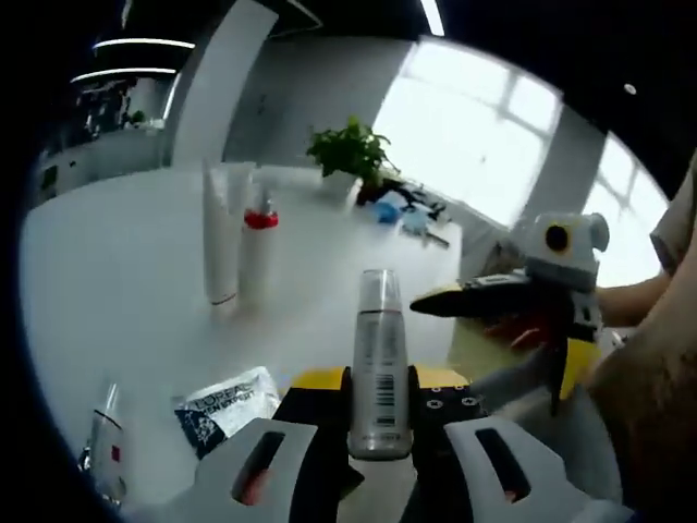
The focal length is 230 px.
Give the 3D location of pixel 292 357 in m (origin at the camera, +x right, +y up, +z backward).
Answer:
(-0.094, -0.106, -0.247)

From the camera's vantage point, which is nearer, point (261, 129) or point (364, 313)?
point (364, 313)

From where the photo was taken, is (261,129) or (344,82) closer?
(344,82)

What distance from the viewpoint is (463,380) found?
0.276 feet

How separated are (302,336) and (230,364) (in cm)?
10.5

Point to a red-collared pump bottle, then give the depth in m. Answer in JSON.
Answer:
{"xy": [258, 251], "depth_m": 0.247}

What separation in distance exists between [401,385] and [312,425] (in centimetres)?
4.8

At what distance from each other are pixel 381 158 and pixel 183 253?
855mm

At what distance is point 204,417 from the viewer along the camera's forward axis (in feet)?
0.440

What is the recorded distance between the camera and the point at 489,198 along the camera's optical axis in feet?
6.494

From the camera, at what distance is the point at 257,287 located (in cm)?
27.3

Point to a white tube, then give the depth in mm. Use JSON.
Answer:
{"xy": [221, 234], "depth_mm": 191}

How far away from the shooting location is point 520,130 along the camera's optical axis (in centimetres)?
160.3

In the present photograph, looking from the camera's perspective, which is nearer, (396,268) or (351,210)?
(396,268)

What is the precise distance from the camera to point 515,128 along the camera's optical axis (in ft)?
5.301

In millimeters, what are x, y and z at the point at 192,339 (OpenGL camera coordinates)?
(-209, -83, -198)

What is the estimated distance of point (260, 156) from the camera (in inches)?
100.28

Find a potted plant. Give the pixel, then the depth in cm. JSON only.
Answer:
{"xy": [351, 153], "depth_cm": 85.0}

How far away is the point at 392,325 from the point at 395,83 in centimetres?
265.8

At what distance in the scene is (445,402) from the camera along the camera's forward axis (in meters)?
0.071

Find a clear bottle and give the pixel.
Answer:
(379,316)

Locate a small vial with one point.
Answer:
(104, 458)
